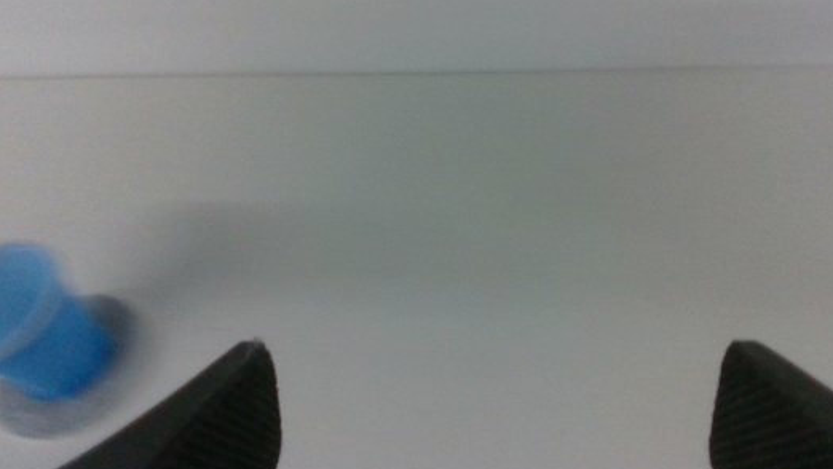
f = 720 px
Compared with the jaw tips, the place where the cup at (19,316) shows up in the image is higher.
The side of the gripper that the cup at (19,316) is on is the left.
